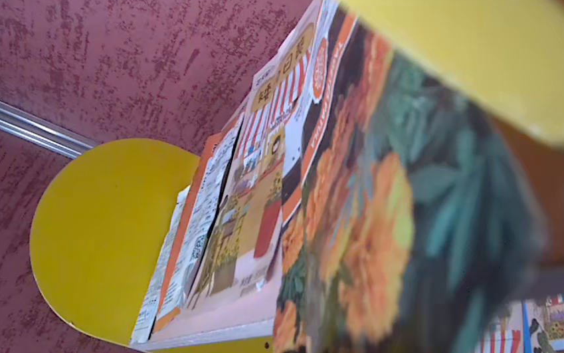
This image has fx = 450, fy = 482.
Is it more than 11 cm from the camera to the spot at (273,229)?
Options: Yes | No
Yes

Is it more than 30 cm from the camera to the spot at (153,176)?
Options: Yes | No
Yes

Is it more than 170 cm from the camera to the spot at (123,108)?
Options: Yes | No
No

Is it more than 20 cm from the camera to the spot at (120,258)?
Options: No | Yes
Yes

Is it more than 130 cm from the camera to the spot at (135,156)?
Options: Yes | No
No

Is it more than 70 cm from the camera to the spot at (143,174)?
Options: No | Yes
No

